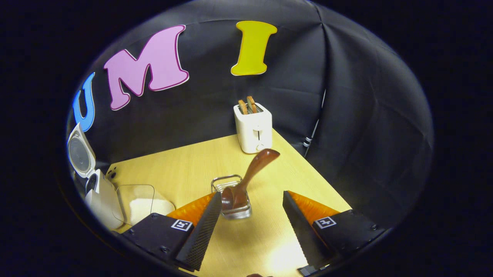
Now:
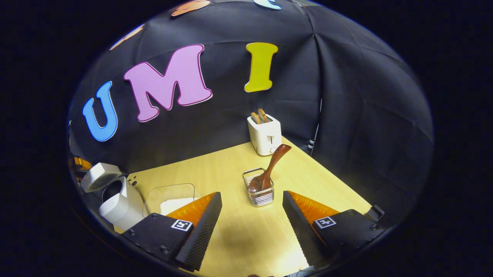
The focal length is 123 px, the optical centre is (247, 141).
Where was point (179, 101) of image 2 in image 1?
[151, 86]
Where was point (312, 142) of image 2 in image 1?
[308, 140]
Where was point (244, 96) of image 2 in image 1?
[231, 80]
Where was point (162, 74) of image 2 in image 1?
[136, 58]
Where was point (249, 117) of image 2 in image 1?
[236, 106]
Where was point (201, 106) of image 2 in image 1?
[177, 92]
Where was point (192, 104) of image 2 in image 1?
[164, 89]
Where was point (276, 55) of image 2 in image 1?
[274, 36]
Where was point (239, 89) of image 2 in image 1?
[224, 72]
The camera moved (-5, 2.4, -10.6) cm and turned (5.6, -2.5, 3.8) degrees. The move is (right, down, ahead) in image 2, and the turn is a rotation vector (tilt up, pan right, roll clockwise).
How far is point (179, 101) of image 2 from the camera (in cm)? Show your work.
Same point in image 1: (151, 86)
Lens distortion: too large to triangulate
Depth: about 43.3 cm
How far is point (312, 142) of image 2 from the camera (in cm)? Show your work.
Same point in image 1: (308, 140)
Lens distortion: too large to triangulate
Depth: about 77.3 cm
